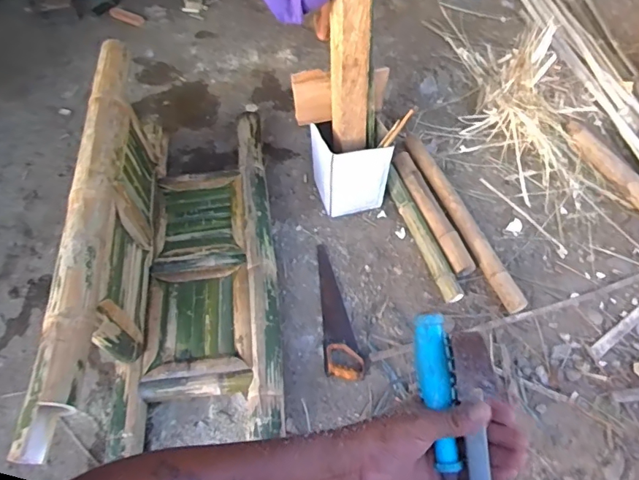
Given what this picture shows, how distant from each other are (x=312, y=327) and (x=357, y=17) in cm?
100.4

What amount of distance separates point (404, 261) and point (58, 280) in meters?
1.176

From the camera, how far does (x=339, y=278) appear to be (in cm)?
174.5

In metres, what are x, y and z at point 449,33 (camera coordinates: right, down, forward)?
(0.703, -1.114, 2.487)

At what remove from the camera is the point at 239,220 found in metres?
1.757

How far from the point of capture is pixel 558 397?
1.510m

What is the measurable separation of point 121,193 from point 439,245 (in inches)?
44.68

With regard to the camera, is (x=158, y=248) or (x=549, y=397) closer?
(x=549, y=397)

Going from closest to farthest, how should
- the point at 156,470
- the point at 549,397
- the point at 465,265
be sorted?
the point at 156,470 < the point at 549,397 < the point at 465,265

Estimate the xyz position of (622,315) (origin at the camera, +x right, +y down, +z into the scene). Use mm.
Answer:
(1104, 276, 1687)

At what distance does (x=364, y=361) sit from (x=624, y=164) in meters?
1.479

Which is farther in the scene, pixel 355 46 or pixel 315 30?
pixel 315 30

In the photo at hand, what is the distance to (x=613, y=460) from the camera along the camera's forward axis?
4.597 feet

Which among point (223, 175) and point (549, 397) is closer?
point (549, 397)

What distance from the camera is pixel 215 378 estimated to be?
1482mm

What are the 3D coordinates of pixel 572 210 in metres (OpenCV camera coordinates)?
(1.103, -0.128, 2.009)

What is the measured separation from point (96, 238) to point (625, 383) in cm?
170.8

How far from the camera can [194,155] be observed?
82.15 inches

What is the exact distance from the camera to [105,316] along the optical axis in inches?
50.48

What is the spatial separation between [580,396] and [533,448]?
9.61 inches

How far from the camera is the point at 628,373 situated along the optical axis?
61.17 inches

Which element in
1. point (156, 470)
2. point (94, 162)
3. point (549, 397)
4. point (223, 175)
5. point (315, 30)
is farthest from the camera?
point (315, 30)

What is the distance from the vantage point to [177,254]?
173.7 centimetres
